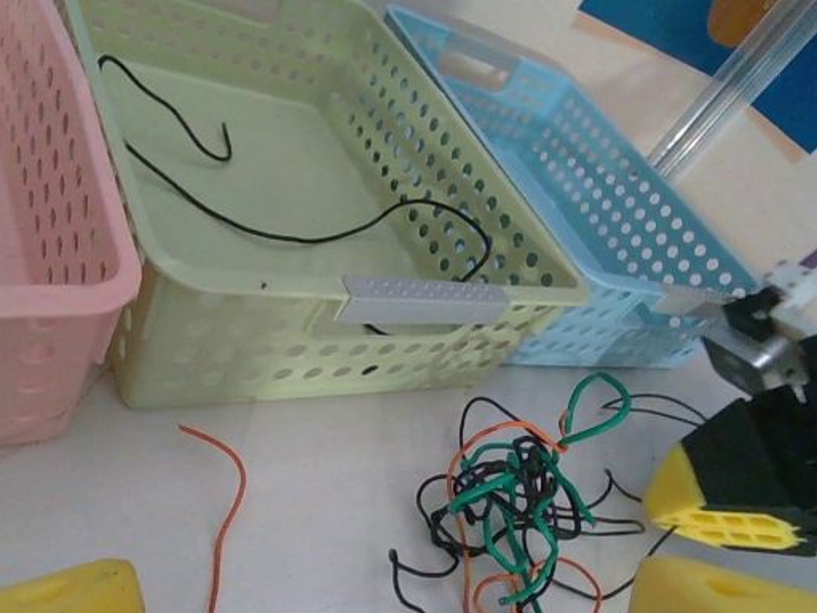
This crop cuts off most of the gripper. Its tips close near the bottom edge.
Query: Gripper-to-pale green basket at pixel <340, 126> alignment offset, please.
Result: To point right at the pale green basket at pixel <340, 126>, I need to shift 3.0 cm left and 2.5 cm up.
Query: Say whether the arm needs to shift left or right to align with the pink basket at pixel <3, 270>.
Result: The pink basket at pixel <3, 270> is positioned to the gripper's left.
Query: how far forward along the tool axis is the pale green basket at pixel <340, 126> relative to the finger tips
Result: The axial distance from the jaws to the pale green basket at pixel <340, 126> is 41.4 cm.
